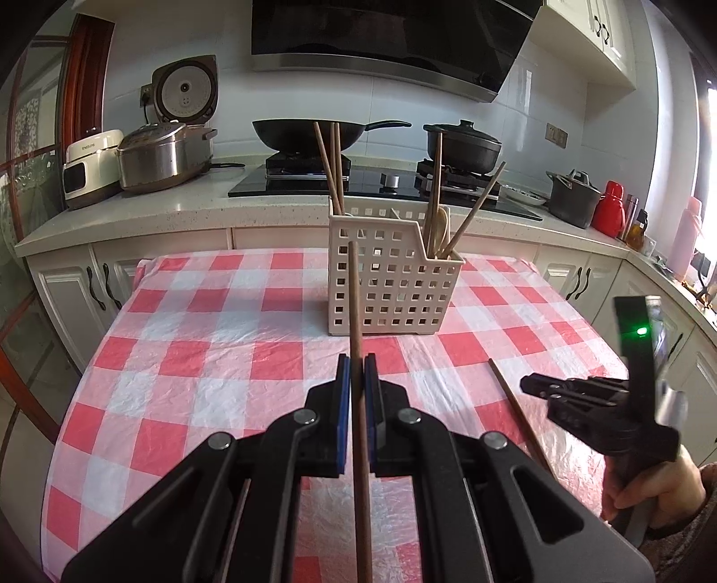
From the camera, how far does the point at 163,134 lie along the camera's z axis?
47.8 centimetres

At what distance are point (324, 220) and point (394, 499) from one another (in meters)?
0.429

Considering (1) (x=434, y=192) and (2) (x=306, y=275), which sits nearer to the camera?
(1) (x=434, y=192)

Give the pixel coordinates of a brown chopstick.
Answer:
[356,305]

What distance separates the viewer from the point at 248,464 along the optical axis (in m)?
0.062

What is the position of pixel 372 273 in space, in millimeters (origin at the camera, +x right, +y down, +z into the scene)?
(15, -22, 282)

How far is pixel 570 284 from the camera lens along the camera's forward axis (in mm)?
734

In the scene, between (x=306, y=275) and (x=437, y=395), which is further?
(x=306, y=275)

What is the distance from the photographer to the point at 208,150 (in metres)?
0.684

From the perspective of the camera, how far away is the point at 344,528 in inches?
5.89

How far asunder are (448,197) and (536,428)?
56.1 cm

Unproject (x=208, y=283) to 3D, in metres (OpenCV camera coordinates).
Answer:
(-0.237, -0.019, 0.396)

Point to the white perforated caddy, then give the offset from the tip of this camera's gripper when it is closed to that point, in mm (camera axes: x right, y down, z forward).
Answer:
(394, 287), offset (39, -43, 164)

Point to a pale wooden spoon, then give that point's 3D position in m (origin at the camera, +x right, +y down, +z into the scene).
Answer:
(442, 224), at (0.102, -0.085, 0.317)

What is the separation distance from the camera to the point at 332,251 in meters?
0.263

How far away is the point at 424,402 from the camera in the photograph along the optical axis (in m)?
0.256

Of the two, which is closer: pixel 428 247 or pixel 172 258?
pixel 428 247

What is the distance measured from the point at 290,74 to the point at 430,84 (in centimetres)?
51.1

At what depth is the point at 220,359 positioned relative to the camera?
273 mm

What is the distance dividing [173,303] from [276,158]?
43.8 cm
